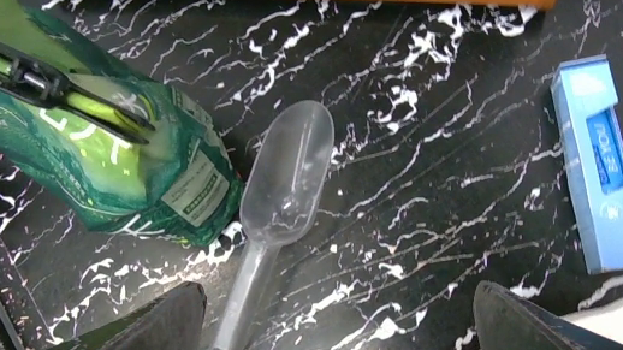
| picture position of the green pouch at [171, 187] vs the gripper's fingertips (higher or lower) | Higher. |
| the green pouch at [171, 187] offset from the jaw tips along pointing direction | 141 mm. |
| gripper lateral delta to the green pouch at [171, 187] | 112 mm left. |
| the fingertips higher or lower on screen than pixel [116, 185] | Lower. |
